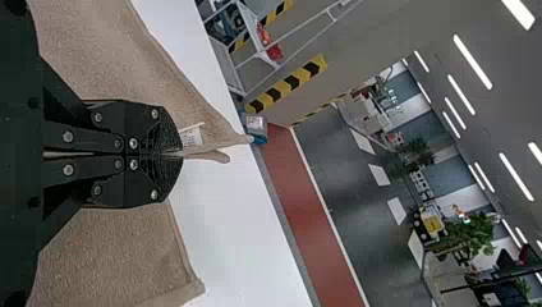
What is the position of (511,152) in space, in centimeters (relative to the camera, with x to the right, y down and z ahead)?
(519.2, 1.2, 602.9)

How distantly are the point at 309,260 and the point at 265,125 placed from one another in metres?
1.195

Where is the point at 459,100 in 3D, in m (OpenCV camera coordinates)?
(5.146, -1.449, 7.683)

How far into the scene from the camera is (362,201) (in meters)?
4.586

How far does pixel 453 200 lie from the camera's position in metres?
12.634

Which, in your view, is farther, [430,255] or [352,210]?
[430,255]

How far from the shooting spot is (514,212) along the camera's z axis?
875.2cm

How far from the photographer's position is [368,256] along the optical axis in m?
3.578

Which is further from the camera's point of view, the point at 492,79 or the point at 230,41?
the point at 492,79

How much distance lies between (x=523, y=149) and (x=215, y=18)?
20.147 feet

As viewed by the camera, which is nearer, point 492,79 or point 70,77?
point 70,77

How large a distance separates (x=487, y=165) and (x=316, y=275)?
9078mm

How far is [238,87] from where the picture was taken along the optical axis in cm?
238.4

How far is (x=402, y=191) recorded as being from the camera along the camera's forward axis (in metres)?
9.054

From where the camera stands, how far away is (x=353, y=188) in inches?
177.95

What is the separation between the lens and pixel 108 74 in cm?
32.2

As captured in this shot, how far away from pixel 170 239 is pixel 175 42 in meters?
0.366

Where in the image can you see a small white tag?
(192, 136)
